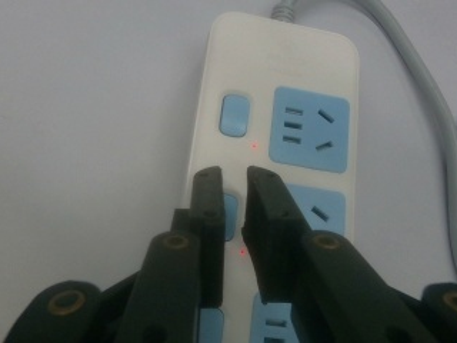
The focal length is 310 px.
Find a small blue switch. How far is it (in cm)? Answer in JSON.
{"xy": [234, 103], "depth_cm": 13.2}
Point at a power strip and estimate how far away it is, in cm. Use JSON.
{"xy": [277, 113], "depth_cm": 13.3}
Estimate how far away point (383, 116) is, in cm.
17.4
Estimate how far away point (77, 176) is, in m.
0.147
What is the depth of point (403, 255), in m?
0.160
